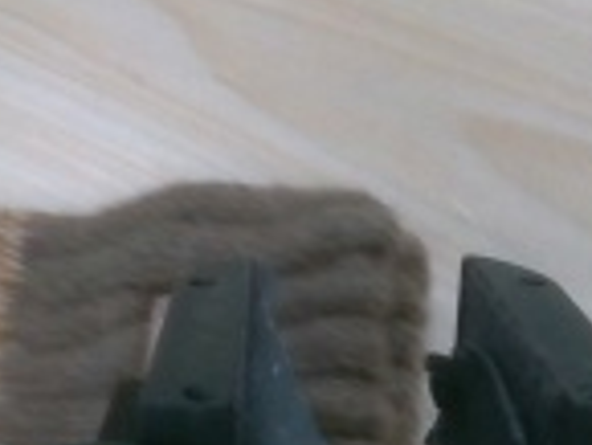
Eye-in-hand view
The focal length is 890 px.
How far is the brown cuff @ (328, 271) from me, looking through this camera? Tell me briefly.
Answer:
It's 6.1 inches away.
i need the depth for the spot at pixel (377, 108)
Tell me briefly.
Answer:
About 7.4 inches from the camera.
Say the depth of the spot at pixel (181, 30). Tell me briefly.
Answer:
Its depth is about 7.9 inches.
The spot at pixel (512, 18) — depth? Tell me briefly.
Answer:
About 7.6 inches.
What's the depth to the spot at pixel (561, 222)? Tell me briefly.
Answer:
Around 6.9 inches.
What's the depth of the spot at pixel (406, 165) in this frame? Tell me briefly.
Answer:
Somewhere near 7.2 inches.
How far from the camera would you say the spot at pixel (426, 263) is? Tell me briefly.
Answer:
Somewhere near 6.8 inches.
